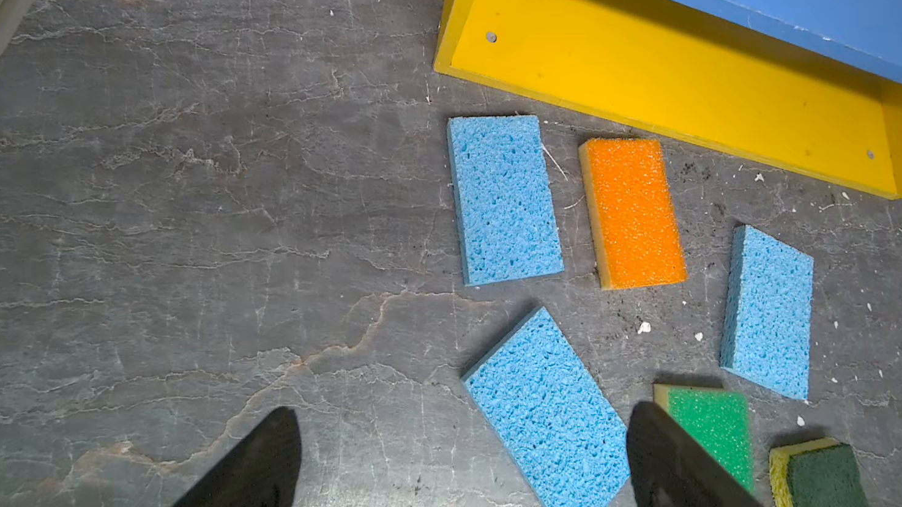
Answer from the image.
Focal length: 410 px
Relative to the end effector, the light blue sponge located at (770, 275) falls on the right.
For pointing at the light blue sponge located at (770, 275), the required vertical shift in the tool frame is down.
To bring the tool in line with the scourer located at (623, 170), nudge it right.
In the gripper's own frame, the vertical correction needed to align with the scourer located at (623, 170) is 43 mm down.
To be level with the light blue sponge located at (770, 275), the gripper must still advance 228 mm.
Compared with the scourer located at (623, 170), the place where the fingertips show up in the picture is lower.
